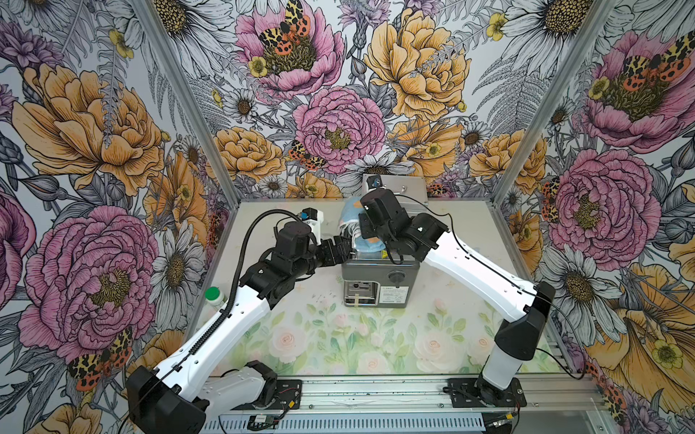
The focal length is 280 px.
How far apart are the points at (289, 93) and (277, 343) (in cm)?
80.1
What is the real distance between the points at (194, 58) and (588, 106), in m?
1.163
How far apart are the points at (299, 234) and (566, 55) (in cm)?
95.4
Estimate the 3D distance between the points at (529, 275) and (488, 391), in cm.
56.6
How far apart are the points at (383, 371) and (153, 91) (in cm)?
102.8
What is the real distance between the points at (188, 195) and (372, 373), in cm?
82.8
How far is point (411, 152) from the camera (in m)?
1.090
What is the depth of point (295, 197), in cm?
127.4
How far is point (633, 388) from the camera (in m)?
0.668
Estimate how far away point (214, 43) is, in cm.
80.1
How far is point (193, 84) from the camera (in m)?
0.887
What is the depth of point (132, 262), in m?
0.698
